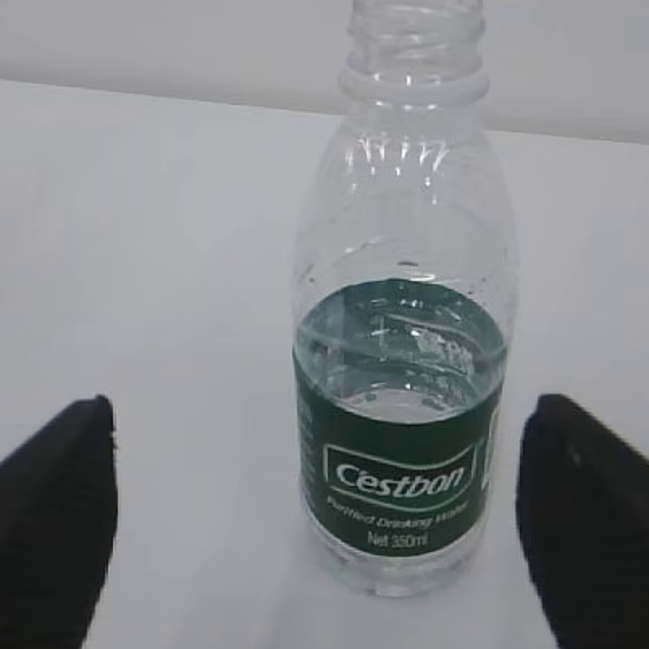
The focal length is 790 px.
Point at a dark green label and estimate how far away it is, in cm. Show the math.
Position in the image: (399, 489)
Edges: (300, 456), (488, 477)
Span in pixels = √((488 − 300)² + (477 − 456)²) = 189 px
Real span ≈ 5.4 cm
Depth = focal length × real span / span in pixels = 790 × 5.4 / 189 = 22.6 cm
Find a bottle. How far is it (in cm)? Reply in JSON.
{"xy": [376, 307], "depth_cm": 19.0}
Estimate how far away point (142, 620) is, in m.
0.24
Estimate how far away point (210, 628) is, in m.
0.24
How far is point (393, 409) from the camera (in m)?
0.20
